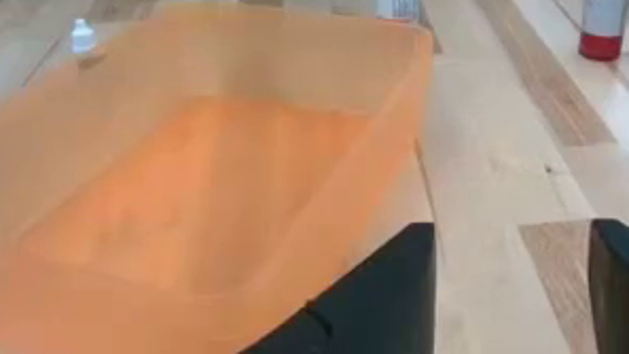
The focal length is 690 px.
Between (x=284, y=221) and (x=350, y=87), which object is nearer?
(x=284, y=221)

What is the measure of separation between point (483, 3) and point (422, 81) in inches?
10.93

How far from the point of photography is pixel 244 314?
10.39 inches

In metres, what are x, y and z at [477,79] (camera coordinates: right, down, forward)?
(0.126, -0.075, 0.515)

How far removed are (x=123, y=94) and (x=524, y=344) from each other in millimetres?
290

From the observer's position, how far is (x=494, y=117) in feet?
1.529

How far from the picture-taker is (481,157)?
42.6 centimetres

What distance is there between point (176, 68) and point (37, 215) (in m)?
0.142

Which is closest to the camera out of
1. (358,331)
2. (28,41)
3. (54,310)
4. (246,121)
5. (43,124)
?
(358,331)

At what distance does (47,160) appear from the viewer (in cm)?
40.8

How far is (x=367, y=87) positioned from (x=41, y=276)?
0.250 m

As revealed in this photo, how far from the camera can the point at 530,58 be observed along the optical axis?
1.778 ft

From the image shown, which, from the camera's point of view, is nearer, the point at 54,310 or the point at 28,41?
the point at 54,310

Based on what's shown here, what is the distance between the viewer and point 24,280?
0.275m

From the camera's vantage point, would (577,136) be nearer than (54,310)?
No

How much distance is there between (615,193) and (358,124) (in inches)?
6.90

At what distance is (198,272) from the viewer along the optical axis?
361 millimetres

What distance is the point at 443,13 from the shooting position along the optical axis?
63.4cm

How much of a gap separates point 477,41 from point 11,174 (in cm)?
36.7

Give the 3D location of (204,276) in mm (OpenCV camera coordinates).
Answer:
(-51, 48, 358)

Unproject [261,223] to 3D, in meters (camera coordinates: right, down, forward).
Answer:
(-0.027, 0.025, 0.390)

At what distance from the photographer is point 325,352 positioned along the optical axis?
0.067 metres

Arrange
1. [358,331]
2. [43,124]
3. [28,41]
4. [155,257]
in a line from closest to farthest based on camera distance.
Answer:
[358,331], [155,257], [43,124], [28,41]
